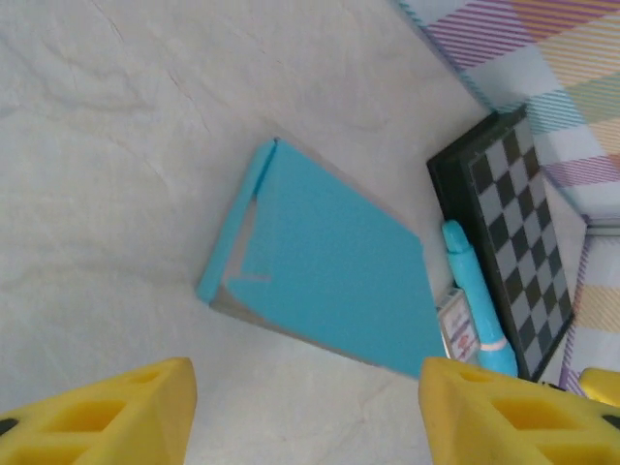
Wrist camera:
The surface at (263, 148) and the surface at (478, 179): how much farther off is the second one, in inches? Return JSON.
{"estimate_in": 5.0}

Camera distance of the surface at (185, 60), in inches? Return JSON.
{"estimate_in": 10.9}

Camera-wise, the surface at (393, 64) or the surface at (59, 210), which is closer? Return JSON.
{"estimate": "surface at (59, 210)"}

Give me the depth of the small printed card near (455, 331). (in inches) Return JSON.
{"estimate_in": 17.8}

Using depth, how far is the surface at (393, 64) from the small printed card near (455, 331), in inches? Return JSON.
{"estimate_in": 12.4}

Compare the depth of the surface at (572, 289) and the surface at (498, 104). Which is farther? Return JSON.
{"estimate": "surface at (572, 289)"}

